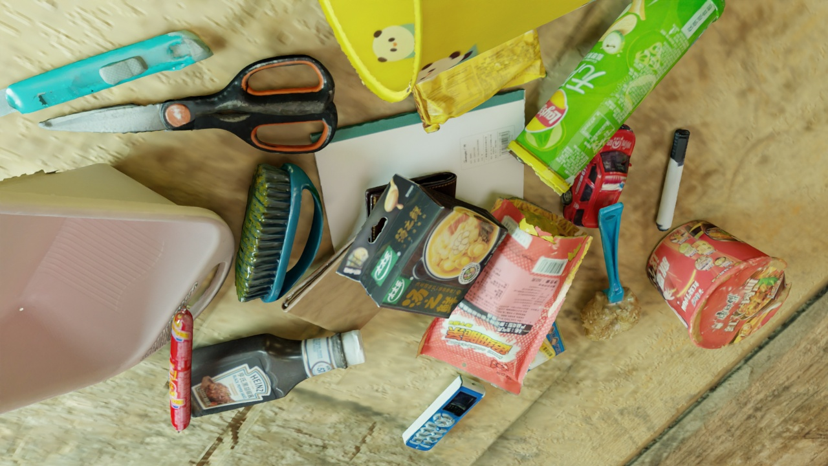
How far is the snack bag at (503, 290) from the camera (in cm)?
63.5
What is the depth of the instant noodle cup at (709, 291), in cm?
73.6
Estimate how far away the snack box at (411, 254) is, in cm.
56.5
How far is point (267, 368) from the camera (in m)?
0.601
